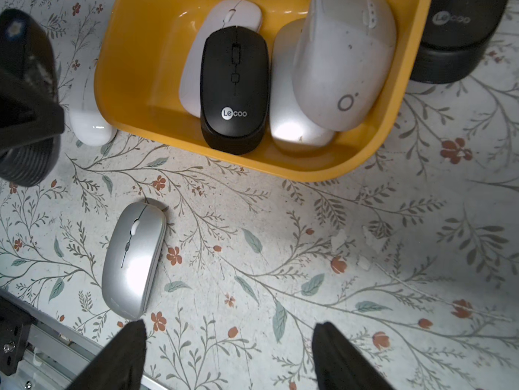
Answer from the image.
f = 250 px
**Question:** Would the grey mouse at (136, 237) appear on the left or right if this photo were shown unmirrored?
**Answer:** left

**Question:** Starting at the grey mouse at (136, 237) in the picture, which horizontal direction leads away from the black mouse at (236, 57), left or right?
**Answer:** left

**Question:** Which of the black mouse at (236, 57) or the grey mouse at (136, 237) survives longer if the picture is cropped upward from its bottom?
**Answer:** the black mouse

